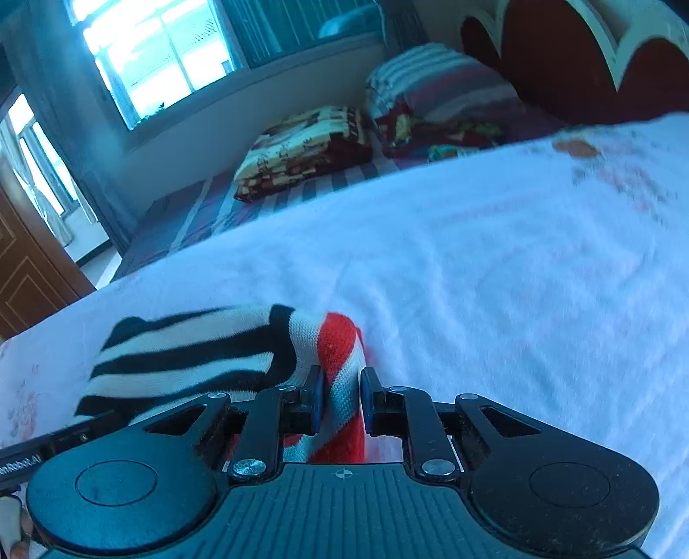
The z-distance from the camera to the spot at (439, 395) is 0.16 meters.
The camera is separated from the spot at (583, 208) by 0.22 meters.
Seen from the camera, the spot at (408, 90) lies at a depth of 0.95 meters.
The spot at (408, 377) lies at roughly 0.18 meters from the camera.
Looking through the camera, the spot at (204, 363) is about 0.17 meters away.
